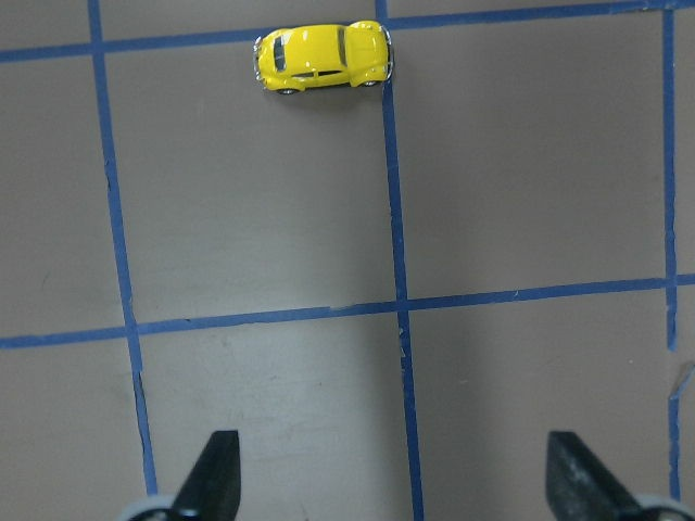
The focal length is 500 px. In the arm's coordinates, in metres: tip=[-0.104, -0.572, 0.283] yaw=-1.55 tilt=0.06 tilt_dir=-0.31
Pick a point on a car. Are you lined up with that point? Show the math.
Car: pixel (310, 56)
Where the gripper would land: (360, 309)
Gap right in the image: about -0.037 m
Gap up in the image: about 0.206 m
Image right, in the arm's axes = (cos(yaw), sin(yaw)) = (cos(-1.55), sin(-1.55)) = (0.021, -1.000)
Image up, in the arm's axes = (-sin(yaw), cos(yaw)) = (1.000, 0.021)
Move = gap right * image right + gap up * image up = -0.037 * (0.021, -1.000) + 0.206 * (1.000, 0.021) = (0.205, 0.041) m
Goal = tip + move = (-0.104, -0.572) + (0.205, 0.041) = (0.101, -0.531) m
Distance to move = sqrt(0.205^2 + 0.041^2) = 0.209 m
Lined up (within 0.02 m)? 0.209 >= 0.02, so no
